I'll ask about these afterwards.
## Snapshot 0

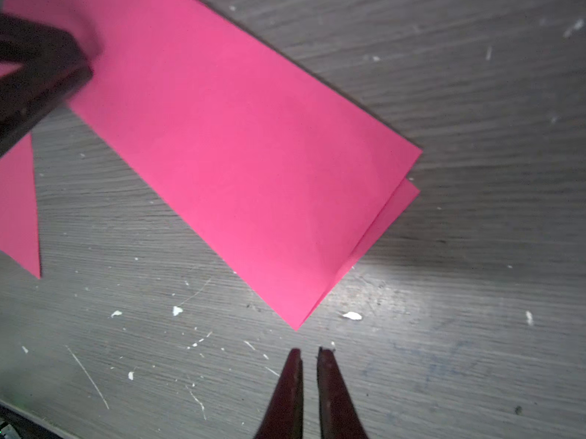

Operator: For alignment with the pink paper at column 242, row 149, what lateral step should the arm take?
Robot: left by 4.3 cm
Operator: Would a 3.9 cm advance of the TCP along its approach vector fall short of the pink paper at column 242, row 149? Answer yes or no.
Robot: yes
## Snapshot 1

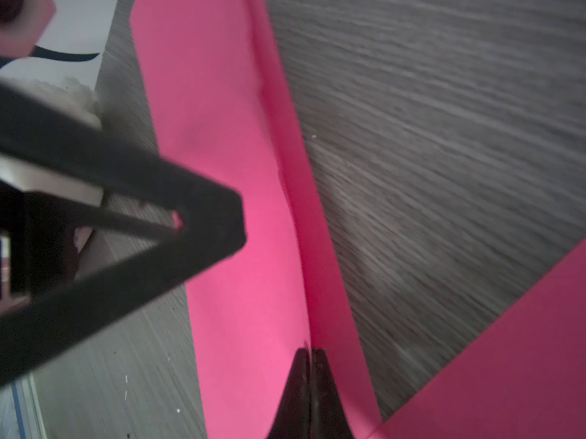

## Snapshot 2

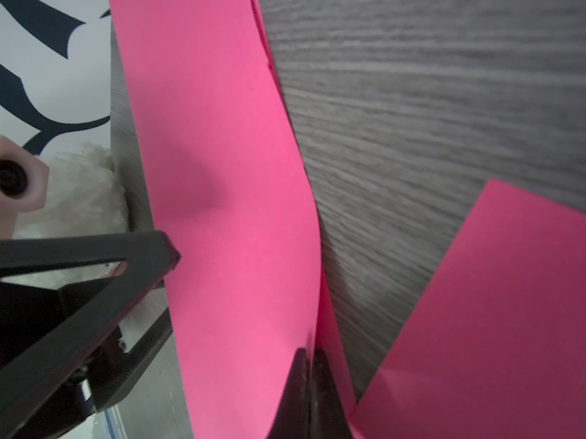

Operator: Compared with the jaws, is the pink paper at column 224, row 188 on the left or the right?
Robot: left
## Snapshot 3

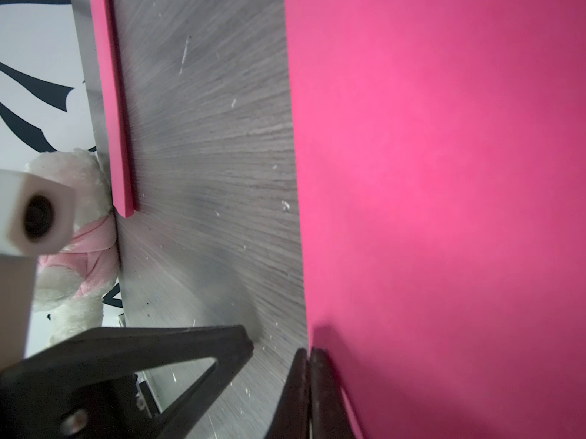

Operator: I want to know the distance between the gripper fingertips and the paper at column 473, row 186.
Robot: 7.8 cm
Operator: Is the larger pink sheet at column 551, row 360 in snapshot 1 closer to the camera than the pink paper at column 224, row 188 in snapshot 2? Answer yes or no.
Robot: yes
